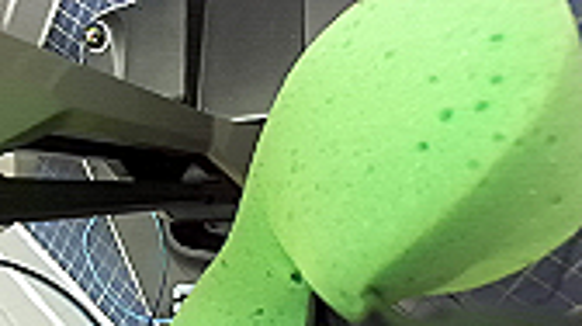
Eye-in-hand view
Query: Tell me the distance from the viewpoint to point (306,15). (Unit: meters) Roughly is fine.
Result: 0.41 m.
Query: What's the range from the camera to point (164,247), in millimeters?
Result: 462 mm.
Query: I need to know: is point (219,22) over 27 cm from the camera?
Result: Yes.
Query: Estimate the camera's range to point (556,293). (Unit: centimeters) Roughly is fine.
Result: 58 cm.
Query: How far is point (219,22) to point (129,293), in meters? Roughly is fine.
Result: 0.83 m.
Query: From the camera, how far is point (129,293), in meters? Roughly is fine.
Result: 0.91 m.
